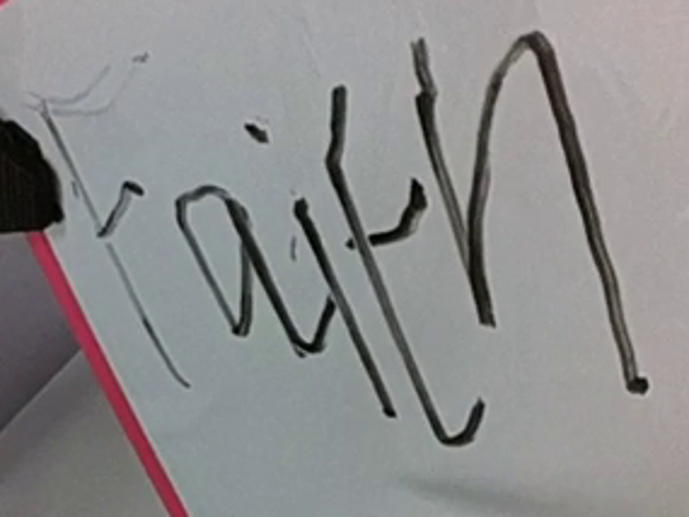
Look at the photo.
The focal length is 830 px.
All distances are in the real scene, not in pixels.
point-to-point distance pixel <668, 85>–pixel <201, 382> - 11.4 cm
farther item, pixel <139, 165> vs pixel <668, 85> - Pixel <139, 165>
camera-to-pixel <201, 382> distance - 17.2 cm
